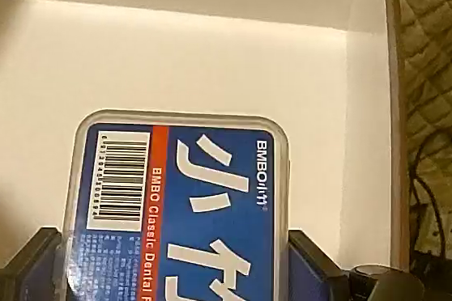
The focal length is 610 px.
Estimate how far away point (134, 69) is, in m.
0.341
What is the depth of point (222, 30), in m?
0.355
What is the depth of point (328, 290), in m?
0.102
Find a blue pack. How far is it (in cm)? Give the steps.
Pixel: (174, 222)
Edge pixels: (64, 259), (284, 267)
Span in pixels = sqrt((284 - 64)^2 + (267 - 259)^2) = 220 px
Actual span: about 4.7 cm
Distance from the camera = focal length * actual span / span in pixels = 610 * 4.7 / 220 = 13.0 cm
